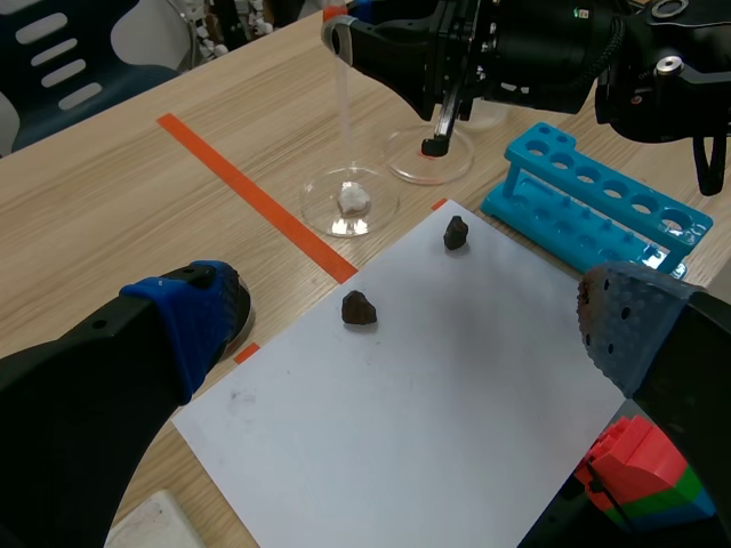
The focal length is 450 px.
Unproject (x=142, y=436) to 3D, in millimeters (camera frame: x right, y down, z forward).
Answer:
(-44, 30, 87)

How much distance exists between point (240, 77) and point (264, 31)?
63.98 inches

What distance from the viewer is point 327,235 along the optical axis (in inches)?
15.85

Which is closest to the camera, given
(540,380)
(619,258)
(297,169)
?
(540,380)

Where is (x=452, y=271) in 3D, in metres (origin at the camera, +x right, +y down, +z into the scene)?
(0.070, -0.009, 0.376)

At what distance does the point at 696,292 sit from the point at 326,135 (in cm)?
44.8

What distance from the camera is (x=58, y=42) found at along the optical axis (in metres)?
0.954

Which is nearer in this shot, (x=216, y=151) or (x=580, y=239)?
(x=580, y=239)

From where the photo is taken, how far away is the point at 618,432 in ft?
0.940

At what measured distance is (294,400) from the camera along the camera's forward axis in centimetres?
31.5

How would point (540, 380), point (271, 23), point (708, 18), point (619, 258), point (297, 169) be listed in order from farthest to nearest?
point (271, 23), point (297, 169), point (619, 258), point (540, 380), point (708, 18)

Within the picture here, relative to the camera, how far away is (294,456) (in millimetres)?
293

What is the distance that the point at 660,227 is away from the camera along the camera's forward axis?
0.982ft

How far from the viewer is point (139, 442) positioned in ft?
0.282

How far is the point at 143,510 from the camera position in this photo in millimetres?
263

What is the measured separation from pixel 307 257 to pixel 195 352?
29.1 centimetres

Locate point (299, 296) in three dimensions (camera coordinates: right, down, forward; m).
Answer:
(-0.056, 0.011, 0.367)

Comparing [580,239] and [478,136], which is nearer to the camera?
[580,239]

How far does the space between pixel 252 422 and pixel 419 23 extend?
10.61 inches

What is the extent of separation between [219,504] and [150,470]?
5.4 cm

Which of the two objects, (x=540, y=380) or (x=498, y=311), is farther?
(x=498, y=311)

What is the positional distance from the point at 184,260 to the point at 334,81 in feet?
0.976

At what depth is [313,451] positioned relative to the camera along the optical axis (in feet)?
0.966
